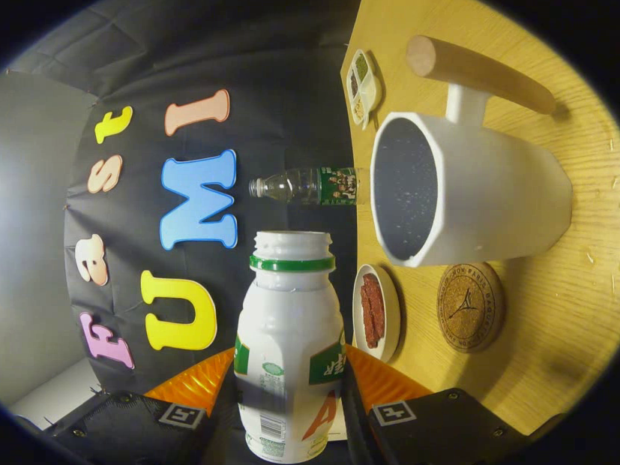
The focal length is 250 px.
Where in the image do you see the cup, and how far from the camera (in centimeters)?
[465, 187], 6.0 centimeters

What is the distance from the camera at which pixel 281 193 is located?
1.047 feet

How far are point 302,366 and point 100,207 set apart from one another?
1135 millimetres

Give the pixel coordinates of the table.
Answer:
(563,300)

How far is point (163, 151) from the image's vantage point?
0.762m

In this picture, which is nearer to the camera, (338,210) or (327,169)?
(327,169)

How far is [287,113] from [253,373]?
854mm

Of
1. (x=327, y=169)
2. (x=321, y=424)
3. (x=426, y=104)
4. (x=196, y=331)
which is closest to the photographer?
(x=321, y=424)

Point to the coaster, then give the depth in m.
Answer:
[470, 307], 0.140 m

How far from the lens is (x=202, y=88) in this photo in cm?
76.7

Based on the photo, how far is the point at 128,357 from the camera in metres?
0.697

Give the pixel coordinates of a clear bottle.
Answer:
(304, 186)

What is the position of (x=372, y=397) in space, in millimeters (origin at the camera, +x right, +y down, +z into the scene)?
(27, 73, 73)

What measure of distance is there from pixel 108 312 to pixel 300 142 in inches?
42.42

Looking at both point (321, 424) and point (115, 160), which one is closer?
point (321, 424)

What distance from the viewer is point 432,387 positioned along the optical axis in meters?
0.167

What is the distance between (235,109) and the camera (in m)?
0.757

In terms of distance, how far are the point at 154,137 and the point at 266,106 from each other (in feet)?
1.532

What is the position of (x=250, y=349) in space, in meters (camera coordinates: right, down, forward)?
(-0.024, 0.054, 0.087)

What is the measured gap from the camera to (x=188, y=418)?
0.049 metres

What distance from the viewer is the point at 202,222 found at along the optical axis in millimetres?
737
